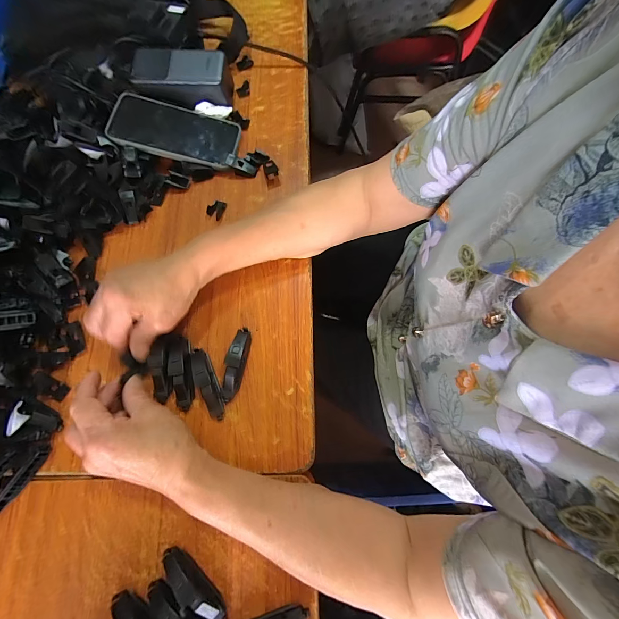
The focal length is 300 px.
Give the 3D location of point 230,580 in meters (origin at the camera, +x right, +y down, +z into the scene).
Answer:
(-0.077, 0.266, 0.294)

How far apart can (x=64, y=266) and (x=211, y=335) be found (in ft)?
0.675

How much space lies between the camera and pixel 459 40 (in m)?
0.824

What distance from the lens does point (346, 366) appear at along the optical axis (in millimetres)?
467

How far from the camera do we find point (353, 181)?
33.3cm

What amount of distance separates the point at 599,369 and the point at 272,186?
38.5 centimetres

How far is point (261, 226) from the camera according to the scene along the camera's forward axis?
331 millimetres

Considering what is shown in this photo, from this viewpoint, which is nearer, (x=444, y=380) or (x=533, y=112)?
(x=533, y=112)

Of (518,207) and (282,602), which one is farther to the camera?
(282,602)

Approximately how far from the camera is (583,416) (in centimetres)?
16.1

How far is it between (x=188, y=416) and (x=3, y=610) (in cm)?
24.7

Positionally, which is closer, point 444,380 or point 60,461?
point 444,380

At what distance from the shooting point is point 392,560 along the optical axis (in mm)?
237

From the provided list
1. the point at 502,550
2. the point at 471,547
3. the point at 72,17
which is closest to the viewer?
the point at 502,550

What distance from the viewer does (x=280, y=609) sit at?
0.284 meters

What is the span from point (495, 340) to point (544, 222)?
83 mm

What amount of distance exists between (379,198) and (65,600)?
517mm

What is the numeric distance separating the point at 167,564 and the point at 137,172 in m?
0.449

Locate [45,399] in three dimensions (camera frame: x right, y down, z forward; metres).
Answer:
(-0.297, 0.101, 0.338)

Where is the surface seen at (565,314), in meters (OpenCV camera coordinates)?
(0.150, 0.003, 0.175)

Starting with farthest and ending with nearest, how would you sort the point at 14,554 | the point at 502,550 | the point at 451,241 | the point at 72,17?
the point at 72,17, the point at 14,554, the point at 451,241, the point at 502,550

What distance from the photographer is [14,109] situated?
0.423 meters

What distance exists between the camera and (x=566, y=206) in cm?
16.8
